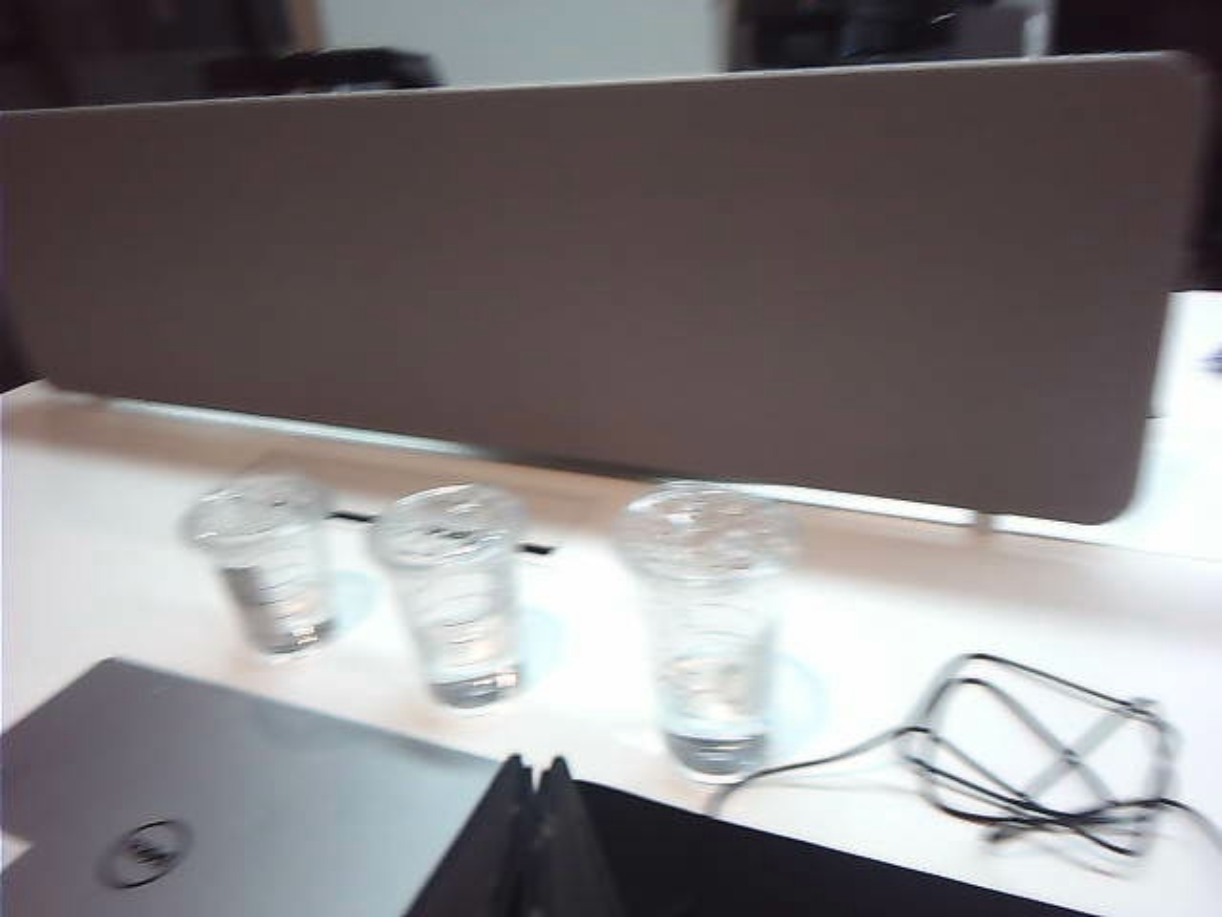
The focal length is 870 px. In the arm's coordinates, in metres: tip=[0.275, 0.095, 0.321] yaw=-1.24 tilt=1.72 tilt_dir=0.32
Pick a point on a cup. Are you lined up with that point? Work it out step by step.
Cup: pixel (447, 539)
Spot straight below the gripper: below the picture
Gap right in the picture ≈ -0.110 m
Gap up in the picture ≈ 0.373 m
Picture right, in the arm's axes = (cos(yaw), sin(yaw)) = (cos(-1.24), sin(-1.24)) = (0.325, -0.946)
Picture up, in the arm's axes = (-sin(yaw), cos(yaw)) = (0.946, 0.325)
Move = gap right × picture right + gap up × picture up = -0.110 × (0.325, -0.946) + 0.373 × (0.946, 0.325) = (0.317, 0.225) m
Target = tip + move = (0.275, 0.095) + (0.317, 0.225) = (0.592, 0.320) m
Distance to move = √(0.317² + 0.225²) = 0.389 m
Lined up (within 0.02 m)? 0.389 ≥ 0.02, so no
